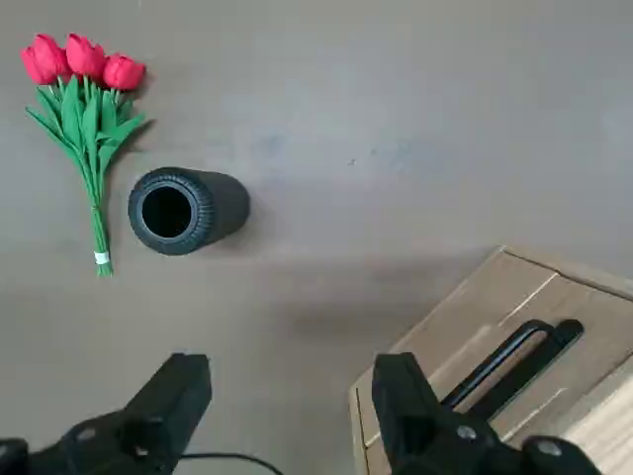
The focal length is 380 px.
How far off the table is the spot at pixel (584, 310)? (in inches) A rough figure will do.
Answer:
It's 9 inches up.
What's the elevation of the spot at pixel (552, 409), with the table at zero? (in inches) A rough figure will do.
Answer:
Its height is 12 inches.
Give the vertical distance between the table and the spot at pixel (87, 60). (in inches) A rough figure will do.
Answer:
It's 3 inches up.
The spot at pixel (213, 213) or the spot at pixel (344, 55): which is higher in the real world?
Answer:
The spot at pixel (213, 213) is higher.
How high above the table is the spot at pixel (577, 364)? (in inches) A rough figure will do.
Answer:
It's 11 inches up.
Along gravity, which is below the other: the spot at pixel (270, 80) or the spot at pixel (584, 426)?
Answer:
The spot at pixel (270, 80) is lower.
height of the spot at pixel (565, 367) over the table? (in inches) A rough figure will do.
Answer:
It's 11 inches up.
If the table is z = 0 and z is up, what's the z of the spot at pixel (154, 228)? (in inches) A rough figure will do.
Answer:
Its height is 8 inches.
